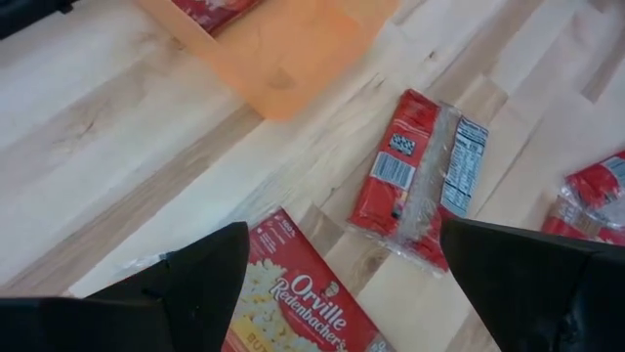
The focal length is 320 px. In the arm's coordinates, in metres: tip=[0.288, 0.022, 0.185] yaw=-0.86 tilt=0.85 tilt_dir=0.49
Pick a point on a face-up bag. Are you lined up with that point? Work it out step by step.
Face-up bag: at (294, 297)
Spot straight below the gripper: (278, 296)
Gap right in the image ~ 0.014 m
Gap up in the image ~ 0.000 m
Image right, in the arm's axes = (cos(yaw), sin(yaw)) = (cos(-0.86), sin(-0.86)) = (0.652, -0.758)
Image up, in the arm's axes = (-sin(yaw), cos(yaw)) = (0.758, 0.652)
Move = gap right * image right + gap up * image up = 0.014 * (0.652, -0.758) + 0.000 * (0.758, 0.652) = (0.009, -0.011) m
Target = tip + move = (0.288, 0.022) + (0.009, -0.011) = (0.297, 0.011) m
Distance to move = sqrt(0.009**2 + (-0.011)**2) = 0.014 m
Lined up (within 0.02 m)? 0.014 < 0.02, so yes
